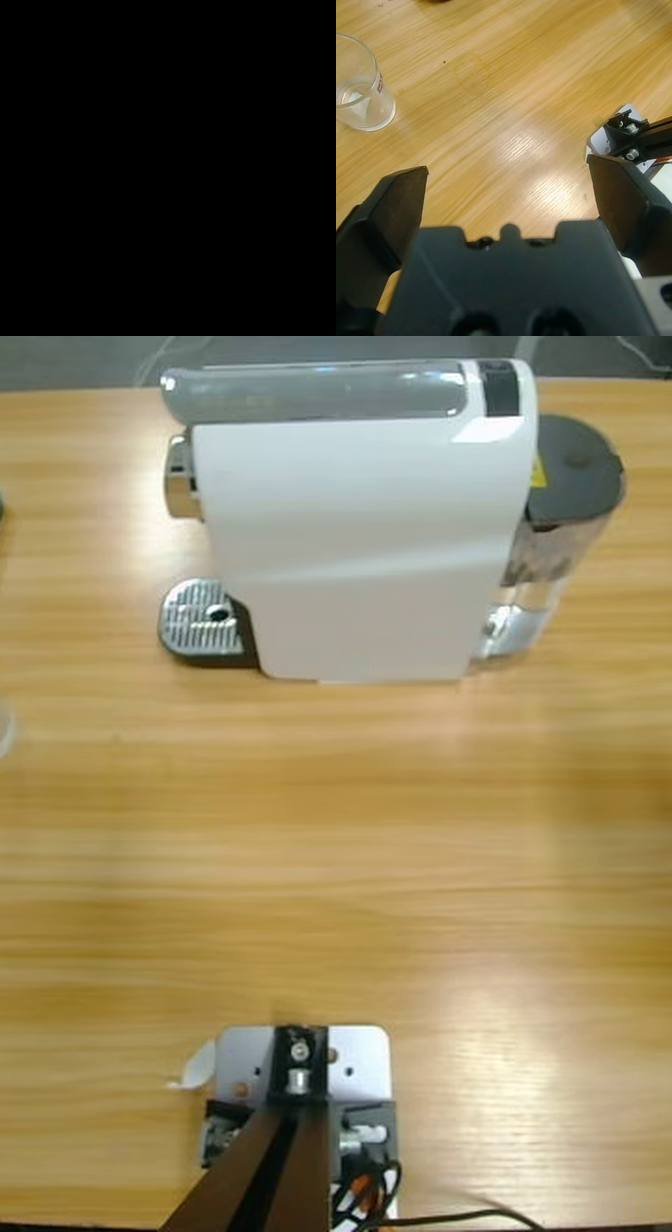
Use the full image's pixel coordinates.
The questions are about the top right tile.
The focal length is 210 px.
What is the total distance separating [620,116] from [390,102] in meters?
0.329

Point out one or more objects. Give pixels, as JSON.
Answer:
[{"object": "glass", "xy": [342, 80]}]

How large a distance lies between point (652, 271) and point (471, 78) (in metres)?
0.303

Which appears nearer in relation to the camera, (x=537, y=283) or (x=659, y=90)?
(x=537, y=283)

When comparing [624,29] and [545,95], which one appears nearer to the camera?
[545,95]

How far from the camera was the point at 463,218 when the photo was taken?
0.921 feet

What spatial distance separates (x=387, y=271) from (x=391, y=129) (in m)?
0.230

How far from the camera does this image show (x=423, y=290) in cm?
4.3

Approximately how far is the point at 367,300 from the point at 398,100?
0.263 m

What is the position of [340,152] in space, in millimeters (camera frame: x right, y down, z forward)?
(-199, -19, 253)

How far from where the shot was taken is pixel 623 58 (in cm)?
38.5

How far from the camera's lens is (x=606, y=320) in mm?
37

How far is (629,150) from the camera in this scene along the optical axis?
0.320 meters

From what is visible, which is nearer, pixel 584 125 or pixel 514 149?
pixel 514 149

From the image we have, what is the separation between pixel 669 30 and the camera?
426mm

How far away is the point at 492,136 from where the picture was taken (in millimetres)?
305

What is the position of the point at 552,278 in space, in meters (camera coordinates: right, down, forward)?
(0.011, 0.024, 0.043)

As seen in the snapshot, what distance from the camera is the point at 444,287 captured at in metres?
0.043
